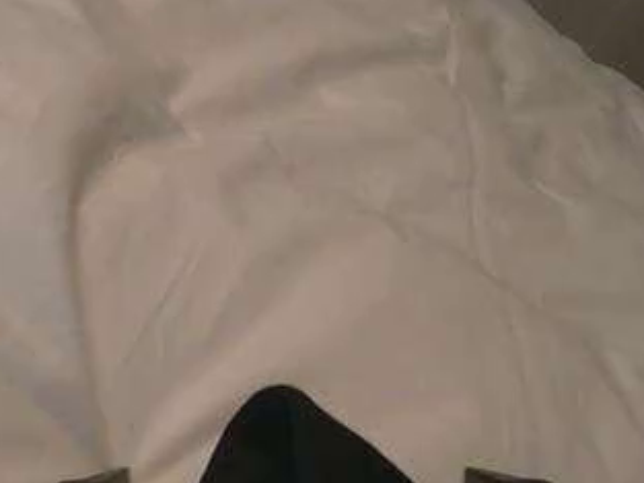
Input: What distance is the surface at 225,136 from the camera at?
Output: 34.7 cm
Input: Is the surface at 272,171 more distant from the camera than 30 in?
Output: no
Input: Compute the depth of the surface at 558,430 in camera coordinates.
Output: 31.5 cm
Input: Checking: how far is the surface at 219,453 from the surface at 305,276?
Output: 9.8 cm
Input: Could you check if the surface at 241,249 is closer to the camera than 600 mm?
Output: yes
